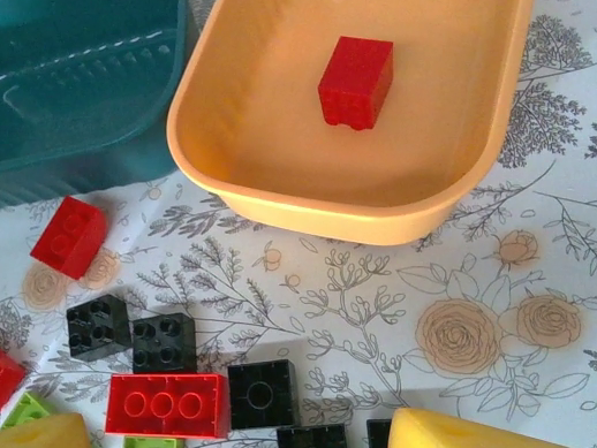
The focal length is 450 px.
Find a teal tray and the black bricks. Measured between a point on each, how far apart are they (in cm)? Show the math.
Teal tray: at (24, 91), depth: about 38.8 cm
Black bricks: at (164, 341), depth: about 25.1 cm
Difference in the image plane: about 24.0 cm
Depth difference = 38.8 - 25.1 = 13.7 cm
Straight-line distance = sqrt(difference in the image plane^2 + depth difference^2) = sqrt(24.0^2 + 13.7^2) = 27.6 cm
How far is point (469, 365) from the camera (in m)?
0.219
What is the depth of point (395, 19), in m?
0.299
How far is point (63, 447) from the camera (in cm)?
8.2
